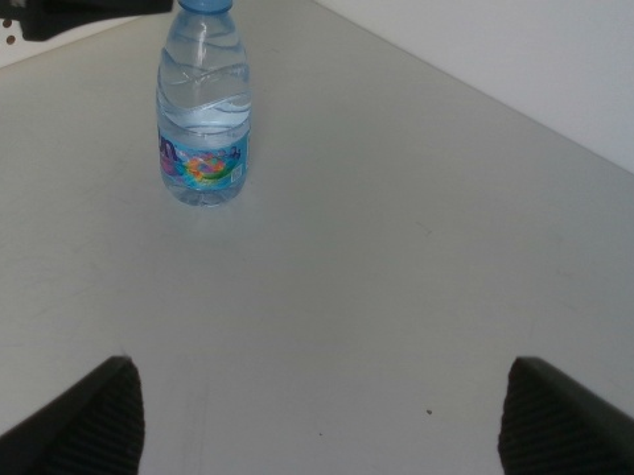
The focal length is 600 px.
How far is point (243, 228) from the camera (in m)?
0.448
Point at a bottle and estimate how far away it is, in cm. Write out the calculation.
Position in the image: (205, 73)
Opposite edges: (157, 102), (250, 102)
Size in pixels = 250 - 157 = 93 px
Actual size ≈ 6.2 cm
Distance = focal length × actual size / size in pixels = 600 × 6.2 / 93 = 40.0 cm
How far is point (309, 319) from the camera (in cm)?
40.0
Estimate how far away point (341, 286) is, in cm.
42.2
